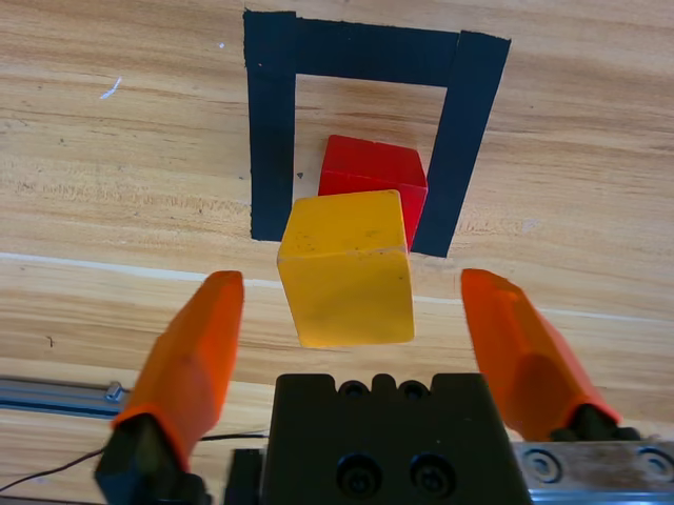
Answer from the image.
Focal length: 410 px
depth at point (404, 200): 153 millimetres
the red cube @ (374, 174) range from camera: 153 millimetres
point (225, 93) ↔ the tape @ (273, 126) distance: 24 millimetres
distance camera to the tape @ (273, 126): 181 millimetres
distant one of the yellow cube @ (349, 268), point (447, 439): the yellow cube @ (349, 268)
point (225, 93) vs point (91, 399) nearer: point (225, 93)
point (124, 179) to point (405, 71) depth separation: 35 millimetres
